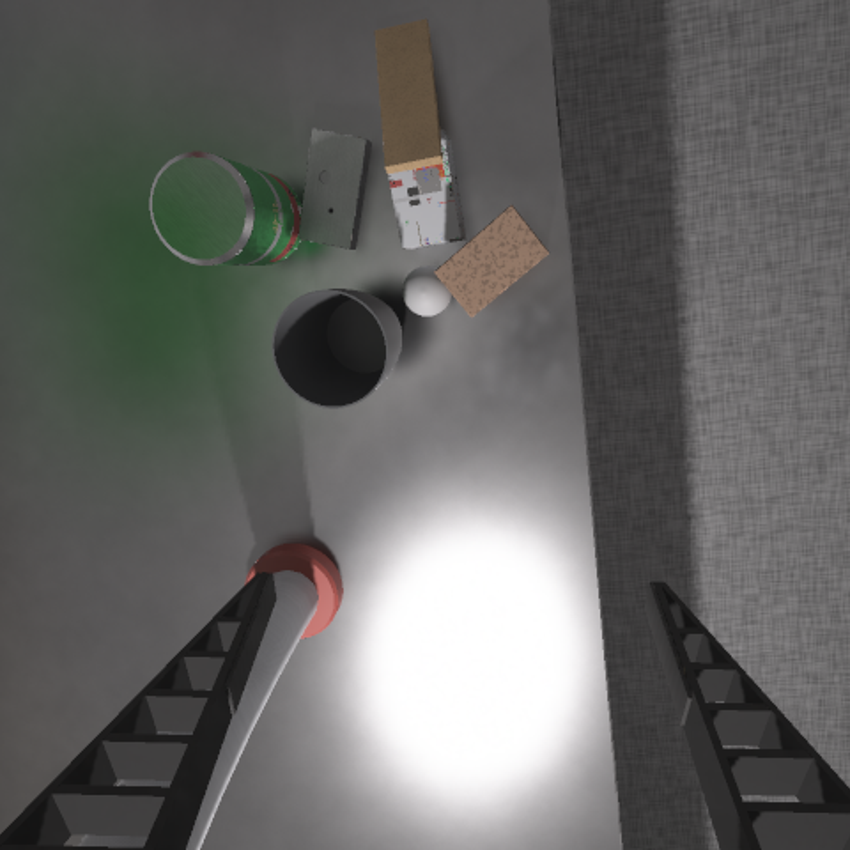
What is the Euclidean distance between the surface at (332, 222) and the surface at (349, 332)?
8.9 cm
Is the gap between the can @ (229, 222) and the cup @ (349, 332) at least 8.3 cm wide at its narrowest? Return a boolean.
false
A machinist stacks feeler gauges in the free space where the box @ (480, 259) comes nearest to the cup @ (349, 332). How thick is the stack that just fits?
4.8 cm
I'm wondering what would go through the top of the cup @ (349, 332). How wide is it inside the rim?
8.1 cm
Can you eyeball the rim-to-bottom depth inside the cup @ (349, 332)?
9.7 cm
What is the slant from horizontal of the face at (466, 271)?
0 degrees
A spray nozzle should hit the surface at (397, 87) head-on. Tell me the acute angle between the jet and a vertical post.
29 degrees
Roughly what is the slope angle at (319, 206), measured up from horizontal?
1 degree
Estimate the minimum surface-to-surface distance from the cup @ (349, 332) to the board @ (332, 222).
3.5 cm
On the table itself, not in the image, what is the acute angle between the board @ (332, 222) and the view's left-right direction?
80 degrees
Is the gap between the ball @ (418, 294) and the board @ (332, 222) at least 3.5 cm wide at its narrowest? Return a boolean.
true
